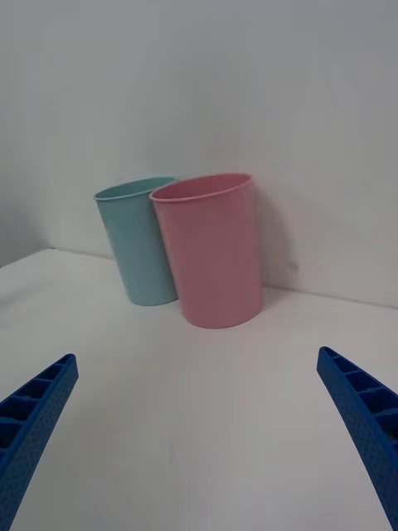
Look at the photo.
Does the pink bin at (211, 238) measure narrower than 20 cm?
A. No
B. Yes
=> B
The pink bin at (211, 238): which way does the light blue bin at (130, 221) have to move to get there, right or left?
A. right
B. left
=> A
